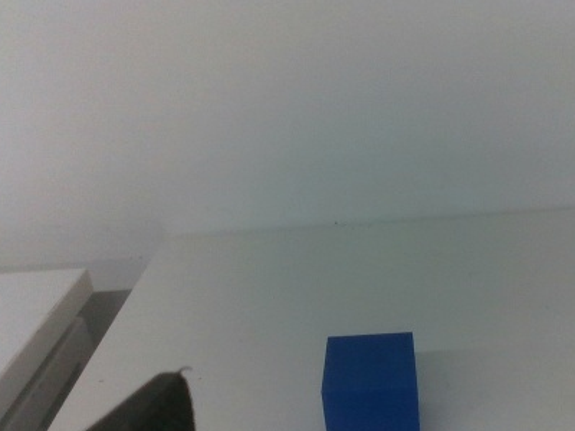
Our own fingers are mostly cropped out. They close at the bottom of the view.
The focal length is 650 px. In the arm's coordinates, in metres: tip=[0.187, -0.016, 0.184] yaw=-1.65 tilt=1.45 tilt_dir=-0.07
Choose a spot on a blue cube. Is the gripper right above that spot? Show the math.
Blue cube: pixel (373, 398)
Going straight down, the gripper lands: below the image
Offset right in the image ≈ -0.007 m
Offset up in the image ≈ 0.171 m
Image right, in the arm's axes = (cos(yaw), sin(yaw)) = (cos(-1.65), sin(-1.65)) = (-0.079, -0.997)
Image up, in the arm's axes = (-sin(yaw), cos(yaw)) = (0.997, -0.079)
Move = offset right * image right + offset up * image up = -0.007 * (-0.079, -0.997) + 0.171 * (0.997, -0.079) = (0.171, -0.007) m
Goal = tip + move = (0.187, -0.016) + (0.171, -0.007) = (0.358, -0.023) m
Distance to move = sqrt(0.171^2 + (-0.007)^2) = 0.171 m
Lined up (within 0.02 m)? 0.171 >= 0.02, so no
